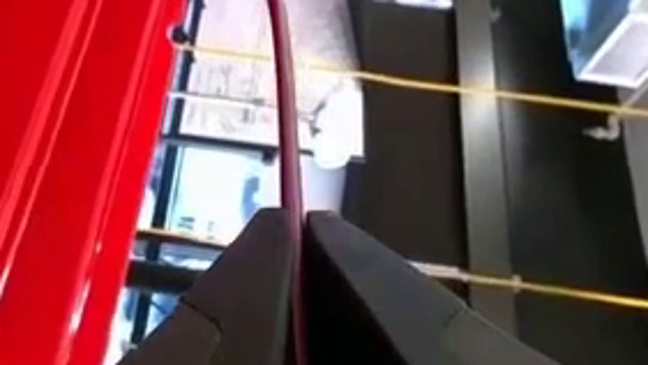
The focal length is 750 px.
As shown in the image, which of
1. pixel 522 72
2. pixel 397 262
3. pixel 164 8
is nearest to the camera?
pixel 397 262

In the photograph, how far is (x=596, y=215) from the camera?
12.411ft

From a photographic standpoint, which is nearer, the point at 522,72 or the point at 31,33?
the point at 31,33

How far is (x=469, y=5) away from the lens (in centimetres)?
399.9

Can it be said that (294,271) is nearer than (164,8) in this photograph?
Yes

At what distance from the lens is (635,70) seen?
3610 mm

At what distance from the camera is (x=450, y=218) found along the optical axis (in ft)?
11.803

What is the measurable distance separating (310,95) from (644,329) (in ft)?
5.924

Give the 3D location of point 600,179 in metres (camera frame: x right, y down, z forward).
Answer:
(1.307, -0.029, 3.852)

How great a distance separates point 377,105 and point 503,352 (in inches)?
144.61

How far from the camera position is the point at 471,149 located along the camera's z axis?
375.4 centimetres

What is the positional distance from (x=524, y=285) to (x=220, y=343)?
366.1 centimetres

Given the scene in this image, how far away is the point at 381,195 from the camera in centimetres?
356.1

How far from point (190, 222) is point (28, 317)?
317.4cm

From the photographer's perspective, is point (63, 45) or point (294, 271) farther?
point (63, 45)

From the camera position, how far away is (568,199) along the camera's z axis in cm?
378.9

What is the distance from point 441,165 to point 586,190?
71.6cm

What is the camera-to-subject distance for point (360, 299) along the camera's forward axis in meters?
0.077

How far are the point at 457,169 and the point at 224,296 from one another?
12.021ft

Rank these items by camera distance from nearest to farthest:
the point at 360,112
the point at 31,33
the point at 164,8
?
the point at 31,33, the point at 164,8, the point at 360,112

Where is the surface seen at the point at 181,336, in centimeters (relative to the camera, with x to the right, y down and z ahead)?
(-1.3, 1.4, 6.7)

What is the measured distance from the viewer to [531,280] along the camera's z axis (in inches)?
142.32

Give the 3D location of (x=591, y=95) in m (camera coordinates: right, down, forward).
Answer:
(1.324, -0.447, 3.984)
